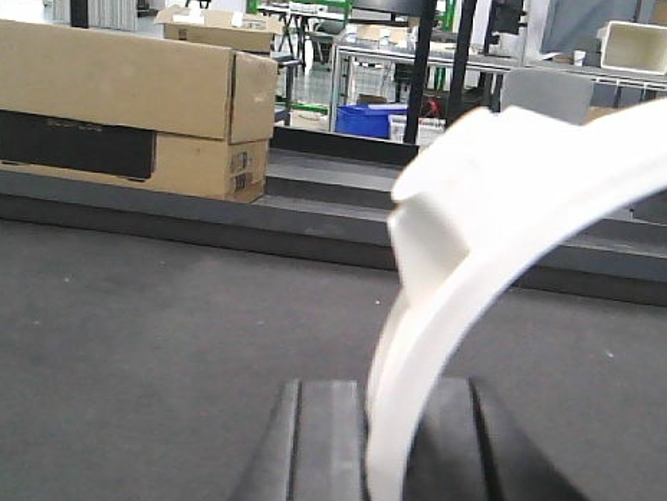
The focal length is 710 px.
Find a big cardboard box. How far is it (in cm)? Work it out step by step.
Position in the image: (200, 102)
Edges: (83, 178), (103, 33)
Size in pixels = sqrt((103 - 83)^2 + (178 - 33)^2) = 146 px
True size ≈ 21.0 cm
Depth = focal length * true size / size in pixels = 710 * 21.0 / 146 = 102.1 cm
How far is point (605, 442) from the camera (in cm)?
71.5
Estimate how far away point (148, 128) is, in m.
1.016
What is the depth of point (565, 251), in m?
1.004
